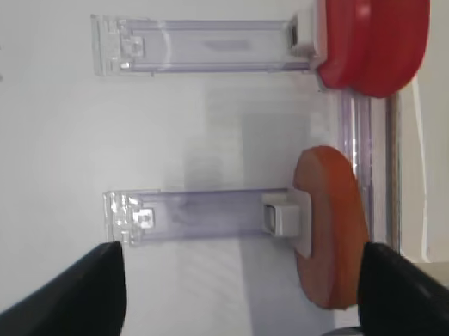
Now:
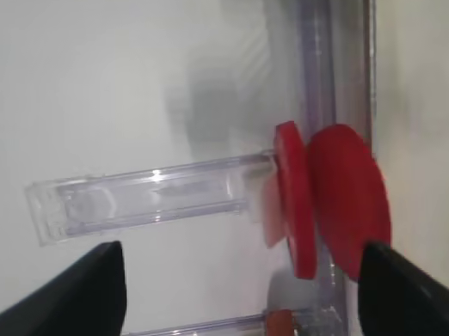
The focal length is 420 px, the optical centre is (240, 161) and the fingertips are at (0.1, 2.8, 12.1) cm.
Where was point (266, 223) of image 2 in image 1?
[318, 34]
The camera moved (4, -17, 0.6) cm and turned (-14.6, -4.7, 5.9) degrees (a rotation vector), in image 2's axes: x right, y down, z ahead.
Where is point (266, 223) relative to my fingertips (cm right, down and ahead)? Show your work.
In image 1: (318, 34)
Lens distortion: small
Corrected for the turn = (318, 34) rotated by (14.6, 4.7, -5.9) degrees = (345, -110)
Disparity in y = -110 - 223 = -333 px
Pixels from centre = -110 - 161 = -271 px
Depth = (focal length × move down - pixels from centre × move ahead) / disparity = (420 × (-17) - (-271) × 0.6) / (-333) = (-7140 - (-162.6)) / (-333) = -6977.4 / (-333) = 21.0 cm
Right of the camera = (x - centre x) × depth / focal length = (266 - 240) × 21.0 / 420 = 1.3 cm
Down from the camera = (y - centre y) × depth / focal length = (223 - 161) × 21.0 / 420 = 3.1 cm
From the fingertips = (right, down, depth) - fingertips = (1.3, 3.1, 21.0) - (0.1, 2.8, 12.1) = (1.2, 0.3, 8.9) cm
Would the fingertips close on that exact spot? no
